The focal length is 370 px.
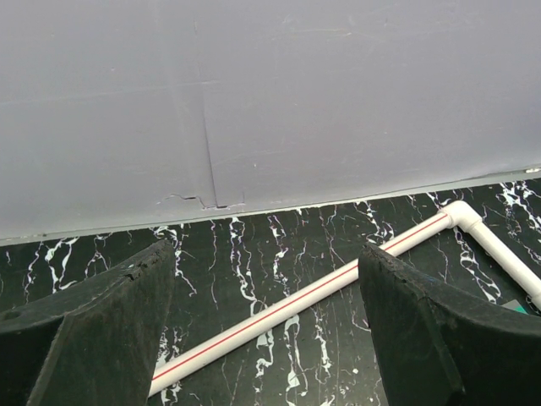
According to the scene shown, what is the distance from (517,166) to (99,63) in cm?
68.2

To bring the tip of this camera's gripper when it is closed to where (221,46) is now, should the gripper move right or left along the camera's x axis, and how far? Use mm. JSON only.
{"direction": "left", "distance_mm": 49}

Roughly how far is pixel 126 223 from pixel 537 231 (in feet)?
2.152

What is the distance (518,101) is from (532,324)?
1.909 ft

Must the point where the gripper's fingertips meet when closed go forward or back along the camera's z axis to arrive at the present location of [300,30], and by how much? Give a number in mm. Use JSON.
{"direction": "forward", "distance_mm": 236}

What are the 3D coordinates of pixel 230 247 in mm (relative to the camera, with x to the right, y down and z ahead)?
(-61, 68, 557)

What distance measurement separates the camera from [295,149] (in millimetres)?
521

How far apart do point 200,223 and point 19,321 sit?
517mm

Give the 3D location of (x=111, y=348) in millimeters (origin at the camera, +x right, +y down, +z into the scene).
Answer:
(-40, 36, 90)

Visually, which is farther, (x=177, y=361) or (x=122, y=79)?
(x=177, y=361)

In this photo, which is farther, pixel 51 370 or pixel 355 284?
pixel 355 284

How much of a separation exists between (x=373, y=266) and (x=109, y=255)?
50.6cm

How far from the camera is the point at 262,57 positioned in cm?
40.3

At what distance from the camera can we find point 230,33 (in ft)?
1.235

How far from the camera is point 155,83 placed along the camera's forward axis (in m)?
0.408

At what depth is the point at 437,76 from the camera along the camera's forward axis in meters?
0.465

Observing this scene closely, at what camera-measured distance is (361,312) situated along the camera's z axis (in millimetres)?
499

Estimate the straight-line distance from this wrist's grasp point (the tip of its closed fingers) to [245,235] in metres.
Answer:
0.423

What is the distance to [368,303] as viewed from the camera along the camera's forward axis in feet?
0.441

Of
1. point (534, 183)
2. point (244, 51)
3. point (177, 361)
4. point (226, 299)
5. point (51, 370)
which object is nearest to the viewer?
point (51, 370)

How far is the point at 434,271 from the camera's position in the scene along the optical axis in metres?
0.538

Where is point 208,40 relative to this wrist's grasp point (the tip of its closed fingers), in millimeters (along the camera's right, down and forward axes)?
(-62, -187, 229)

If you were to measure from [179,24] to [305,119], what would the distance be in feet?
0.637

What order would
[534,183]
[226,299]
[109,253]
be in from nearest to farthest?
1. [226,299]
2. [109,253]
3. [534,183]

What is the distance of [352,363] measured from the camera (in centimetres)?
46.1

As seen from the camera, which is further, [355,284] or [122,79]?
[355,284]

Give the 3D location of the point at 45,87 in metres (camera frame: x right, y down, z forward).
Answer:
(-0.241, -0.124, 0.389)
